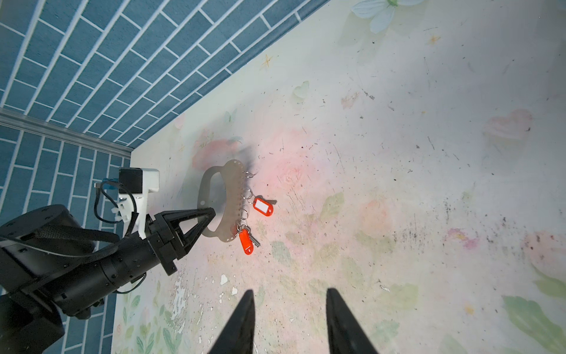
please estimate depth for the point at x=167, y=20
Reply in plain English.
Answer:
Roughly 412 millimeters.
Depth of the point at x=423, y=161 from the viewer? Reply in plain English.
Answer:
I'd estimate 263 millimeters.
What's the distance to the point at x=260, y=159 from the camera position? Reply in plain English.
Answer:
Estimated at 412 millimeters.
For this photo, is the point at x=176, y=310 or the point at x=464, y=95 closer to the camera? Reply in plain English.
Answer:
The point at x=464, y=95.
